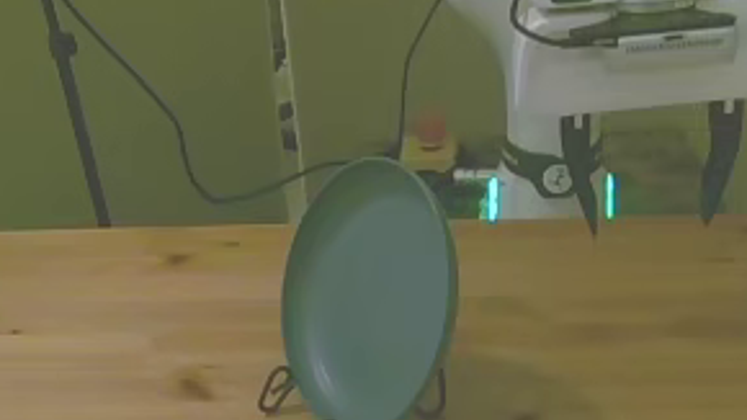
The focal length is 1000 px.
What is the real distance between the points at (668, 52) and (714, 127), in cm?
7.0
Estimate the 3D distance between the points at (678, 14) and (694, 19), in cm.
1.5
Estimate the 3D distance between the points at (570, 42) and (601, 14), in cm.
3.0
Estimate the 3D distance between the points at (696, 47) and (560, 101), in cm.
9.9
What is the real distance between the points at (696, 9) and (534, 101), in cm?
12.4
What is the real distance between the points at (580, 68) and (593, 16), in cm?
3.9
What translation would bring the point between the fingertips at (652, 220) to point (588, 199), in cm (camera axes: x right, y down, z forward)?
-5.3, -1.4, -1.9
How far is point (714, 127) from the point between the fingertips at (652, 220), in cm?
8.5
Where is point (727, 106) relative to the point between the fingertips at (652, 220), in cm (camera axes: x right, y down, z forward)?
4.0, -7.7, -5.4
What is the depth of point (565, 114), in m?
0.712
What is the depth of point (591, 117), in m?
0.719
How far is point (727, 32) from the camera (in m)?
0.685
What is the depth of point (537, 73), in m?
0.696
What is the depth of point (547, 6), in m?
0.663
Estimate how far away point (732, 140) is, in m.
0.725
